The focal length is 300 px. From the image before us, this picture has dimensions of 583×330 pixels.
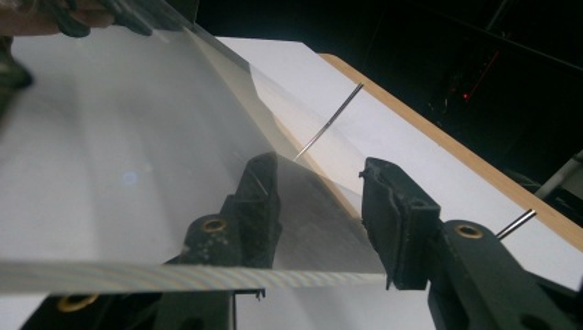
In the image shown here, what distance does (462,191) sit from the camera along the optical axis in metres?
0.35

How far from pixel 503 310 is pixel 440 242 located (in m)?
0.02

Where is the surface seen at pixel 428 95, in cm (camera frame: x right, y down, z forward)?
(80.9, -40.8, 175.4)

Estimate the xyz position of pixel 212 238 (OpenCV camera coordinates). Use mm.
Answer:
(-17, 16, 66)

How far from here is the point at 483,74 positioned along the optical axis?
163.2 cm

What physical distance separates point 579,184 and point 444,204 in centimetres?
148.8

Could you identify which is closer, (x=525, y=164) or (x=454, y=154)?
(x=454, y=154)

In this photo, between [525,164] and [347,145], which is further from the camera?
[525,164]

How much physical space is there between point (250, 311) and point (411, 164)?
0.27 metres

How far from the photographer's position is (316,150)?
34.8 cm

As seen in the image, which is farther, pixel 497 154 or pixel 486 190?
pixel 497 154

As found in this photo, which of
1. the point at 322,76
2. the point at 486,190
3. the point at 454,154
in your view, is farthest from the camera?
the point at 322,76

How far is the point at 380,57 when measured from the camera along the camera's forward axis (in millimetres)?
1635

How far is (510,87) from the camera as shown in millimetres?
1526

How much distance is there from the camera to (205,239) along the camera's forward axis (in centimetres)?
6.6

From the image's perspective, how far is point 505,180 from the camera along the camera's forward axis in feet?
1.46

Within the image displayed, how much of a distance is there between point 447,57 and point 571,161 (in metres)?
0.76

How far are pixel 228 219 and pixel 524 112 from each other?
1856 millimetres

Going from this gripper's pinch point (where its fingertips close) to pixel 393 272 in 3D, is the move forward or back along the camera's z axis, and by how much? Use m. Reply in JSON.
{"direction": "back", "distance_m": 0.036}

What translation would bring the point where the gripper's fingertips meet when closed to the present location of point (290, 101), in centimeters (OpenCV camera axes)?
(-0.9, -9.7, 31.4)

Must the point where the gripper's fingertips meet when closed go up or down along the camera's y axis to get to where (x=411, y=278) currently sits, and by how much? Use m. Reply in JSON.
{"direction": "down", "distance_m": 0.022}

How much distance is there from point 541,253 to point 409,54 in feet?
5.08

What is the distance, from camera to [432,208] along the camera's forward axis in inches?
2.81

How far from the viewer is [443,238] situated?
66 millimetres

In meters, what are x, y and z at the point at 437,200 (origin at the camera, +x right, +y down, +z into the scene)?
(0.163, 0.039, 0.329)

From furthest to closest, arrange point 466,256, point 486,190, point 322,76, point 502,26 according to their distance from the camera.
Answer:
point 502,26
point 322,76
point 486,190
point 466,256

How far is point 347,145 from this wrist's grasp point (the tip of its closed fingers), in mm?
270
